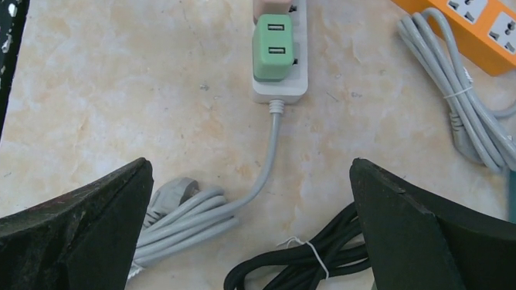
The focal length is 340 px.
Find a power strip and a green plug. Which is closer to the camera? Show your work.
Power strip: pixel (290, 94), depth ≈ 28.4 cm
Green plug: pixel (274, 32), depth ≈ 24.2 cm
Comparison: 24.2 < 28.4
Closer to the camera: green plug
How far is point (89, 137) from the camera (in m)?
0.288
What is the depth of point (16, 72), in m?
0.289
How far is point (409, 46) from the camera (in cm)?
31.3
